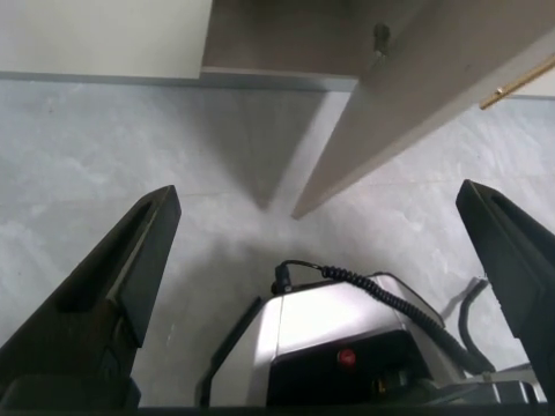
Need the farther of the surface at [354, 227] and the surface at [4, 28] from the camera.
The surface at [354, 227]

Need the farther of the surface at [52, 171] and the surface at [337, 57] from the camera.
The surface at [337, 57]

Based on this photo, what's the distance between the surface at [4, 28] and the surface at [52, 171]?
26.8cm

Could you check if the surface at [69, 75] is closer to the camera than 140cm? (yes/no)
Yes

Is the camera more than 210cm away from the surface at [327, 217]? (yes/no)
No

